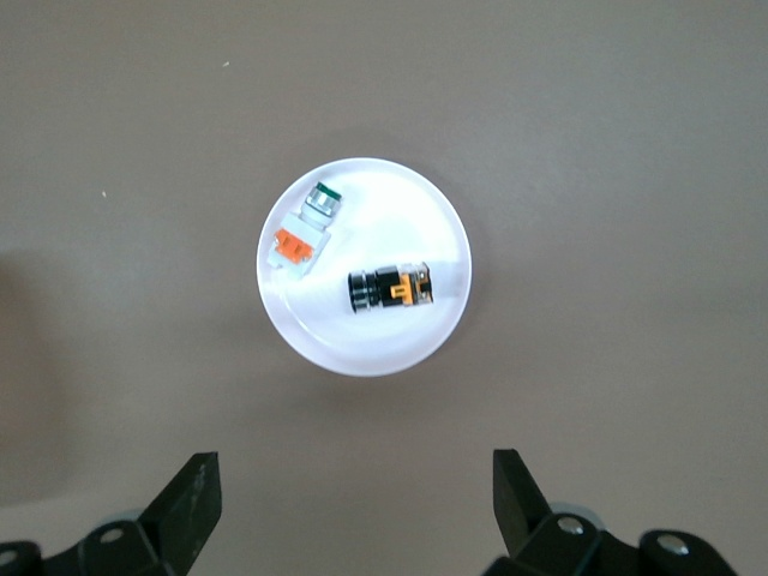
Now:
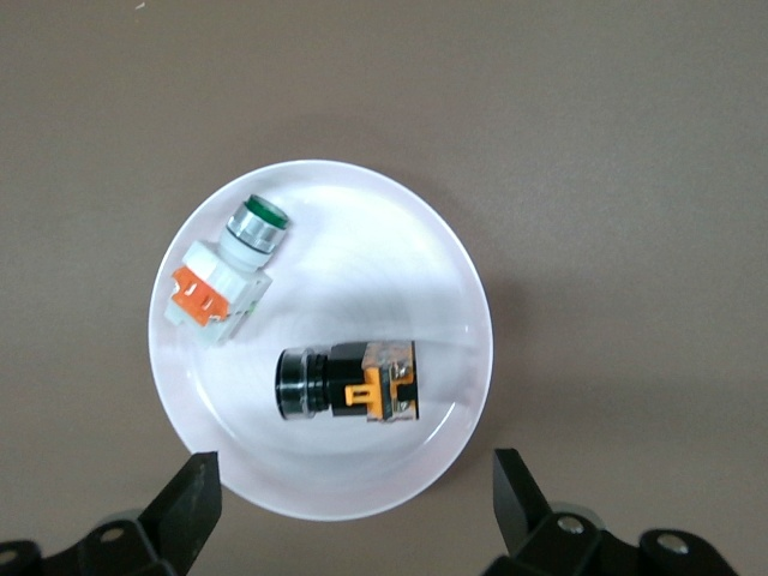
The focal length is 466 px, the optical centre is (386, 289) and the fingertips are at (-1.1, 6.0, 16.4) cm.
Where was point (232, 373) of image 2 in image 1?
[309, 297]
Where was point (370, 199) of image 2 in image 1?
[390, 179]
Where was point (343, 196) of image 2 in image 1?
[373, 178]
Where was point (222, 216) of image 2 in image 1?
[300, 196]
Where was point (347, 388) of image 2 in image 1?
[391, 287]
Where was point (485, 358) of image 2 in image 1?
[467, 268]
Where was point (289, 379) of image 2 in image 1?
[358, 288]
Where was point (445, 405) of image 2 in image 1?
[445, 298]
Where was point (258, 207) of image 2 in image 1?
[324, 188]
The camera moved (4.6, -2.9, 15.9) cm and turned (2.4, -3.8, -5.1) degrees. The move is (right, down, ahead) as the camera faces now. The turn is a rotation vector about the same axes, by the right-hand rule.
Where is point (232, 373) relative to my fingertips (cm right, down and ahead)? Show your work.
In image 1: (309, 297)
Lens distortion: small
Corrected for the turn = (309, 297) rotated by (-2.4, 3.8, 5.1) degrees = (339, 311)
Parallax in x = 339 − 232 = 107 px
Pixels from centre = 339 − 386 = -47 px
Depth = (focal length × move right − pixels from centre × move ahead) / parallax = (466 × 4.6 − (-47) × 15.9) / 107 = (2143.6 − (-747.3)) / 107 = 2890.9 / 107 = 27.0 cm
Right of the camera = (x − centre x) × depth / focal length = (232 − 386) × 27.0 / 466 = -8.9 cm
Down from the camera = (y − centre y) × depth / focal length = (373 − 289) × 27.0 / 466 = 4.9 cm
From the fingertips = (right, down, depth) − fingertips = (-8.9, 4.9, 27.0) − (-1.1, 6.0, 16.4) = (-7.8, -1.1, 10.6) cm
Between the fingers? no
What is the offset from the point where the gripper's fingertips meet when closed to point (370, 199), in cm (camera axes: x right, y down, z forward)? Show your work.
In image 1: (390, 179)
Lens distortion: small
Corrected for the turn = (390, 179) rotated by (-2.4, 3.8, 5.1) degrees = (430, 201)
Parallax in x = 430 − 370 = 60 px
Pixels from centre = 430 − 386 = 44 px
Depth = (focal length × move right − pixels from centre × move ahead) / parallax = (466 × 4.6 − 44 × 15.9) / 60 = (2143.6 − 699.6) / 60 = 1444 / 60 = 24.1 cm
Right of the camera = (x − centre x) × depth / focal length = (370 − 386) × 24.1 / 466 = -0.8 cm
Down from the camera = (y − centre y) × depth / focal length = (199 − 289) × 24.1 / 466 = -4.7 cm
From the fingertips = (right, down, depth) − fingertips = (-0.8, -4.7, 24.1) − (-1.1, 6.0, 16.4) = (0.3, -10.7, 7.7) cm
Between the fingers? no
